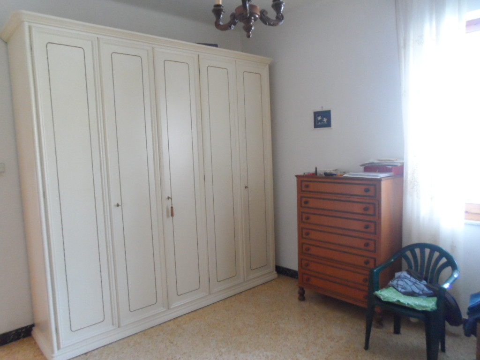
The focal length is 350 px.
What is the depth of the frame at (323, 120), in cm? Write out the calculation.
Edges: (322, 110), (322, 128)
Physical size ≈ 18.9 cm
Apparent size = 128 - 110 = 18 px
Distance from the camera = focal length × physical size / apparent size = 350 × 18.9 / 18 = 367.5 cm
